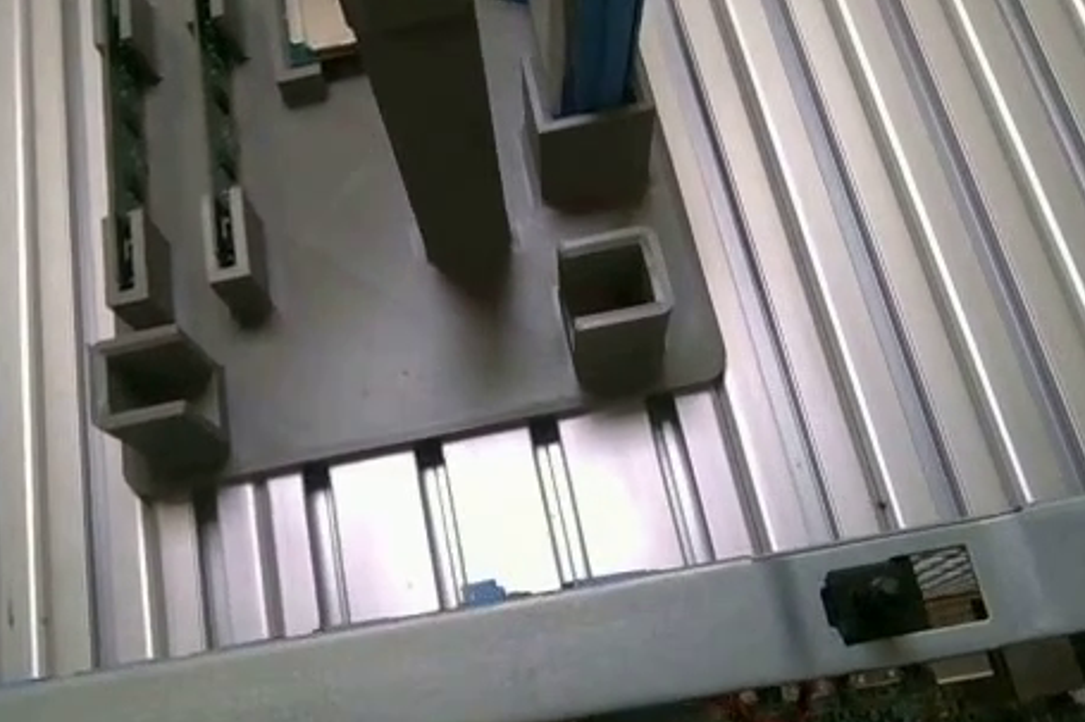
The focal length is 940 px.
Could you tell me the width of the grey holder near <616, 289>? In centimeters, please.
roughly 3.1 cm
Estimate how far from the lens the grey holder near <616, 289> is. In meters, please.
roughly 0.298 m
